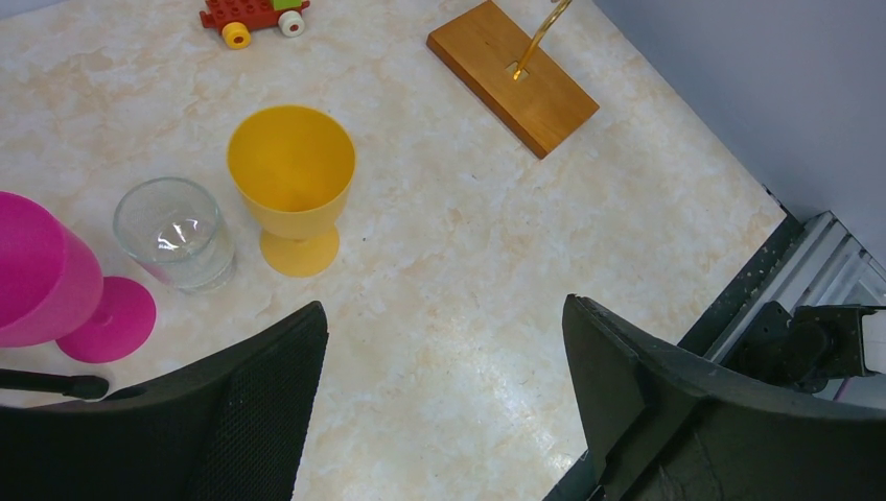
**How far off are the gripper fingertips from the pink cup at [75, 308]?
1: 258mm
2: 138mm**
1

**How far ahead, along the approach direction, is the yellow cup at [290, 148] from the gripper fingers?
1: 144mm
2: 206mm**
2

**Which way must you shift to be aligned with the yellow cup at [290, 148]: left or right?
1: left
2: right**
1

